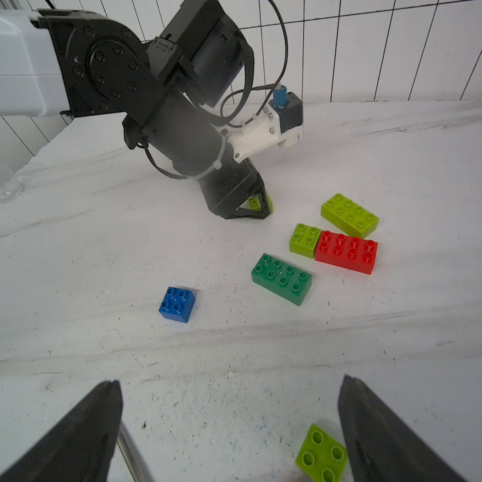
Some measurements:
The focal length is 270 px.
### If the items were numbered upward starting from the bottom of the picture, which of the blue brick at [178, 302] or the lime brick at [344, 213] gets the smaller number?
the blue brick

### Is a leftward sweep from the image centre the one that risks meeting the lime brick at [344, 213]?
no

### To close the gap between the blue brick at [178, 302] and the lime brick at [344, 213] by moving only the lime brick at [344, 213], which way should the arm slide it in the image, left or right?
left

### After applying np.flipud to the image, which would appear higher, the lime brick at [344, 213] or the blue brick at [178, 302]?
the blue brick

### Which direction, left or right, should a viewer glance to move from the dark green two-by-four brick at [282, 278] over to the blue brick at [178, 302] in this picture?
left

